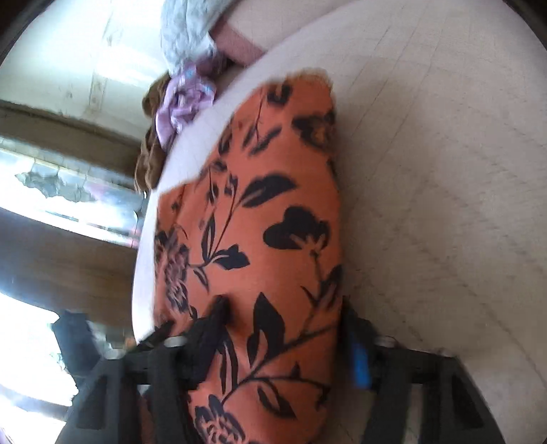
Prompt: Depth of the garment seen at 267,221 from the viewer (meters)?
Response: 0.10 meters

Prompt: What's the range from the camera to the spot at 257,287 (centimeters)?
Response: 9 centimeters

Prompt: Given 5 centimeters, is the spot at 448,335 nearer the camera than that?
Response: No

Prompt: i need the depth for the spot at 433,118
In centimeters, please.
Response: 10 centimeters

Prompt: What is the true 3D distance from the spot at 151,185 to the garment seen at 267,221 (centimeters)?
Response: 69 centimeters

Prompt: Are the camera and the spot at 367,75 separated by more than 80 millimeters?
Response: Yes

